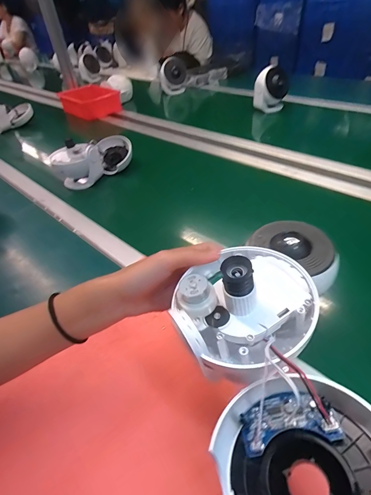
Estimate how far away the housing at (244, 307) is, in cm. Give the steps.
Edges: (187, 345), (308, 274)
Real size ≈ 11.3 cm
Apparent size = √((308 − 187)² + (345 − 274)²) = 140 px
Focal length ≈ 280 px
Distance from the camera = focal length × real size ÷ apparent size = 280 × 11.3 ÷ 140 = 22.6 cm
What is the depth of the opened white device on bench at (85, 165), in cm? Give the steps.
Edges: (49, 165), (132, 158)
Real size ≈ 22.5 cm
Apparent size = √((132 − 49)² + (165 − 158)²) = 83 px
Distance from the camera = focal length × real size ÷ apparent size = 280 × 22.5 ÷ 83 = 75.9 cm
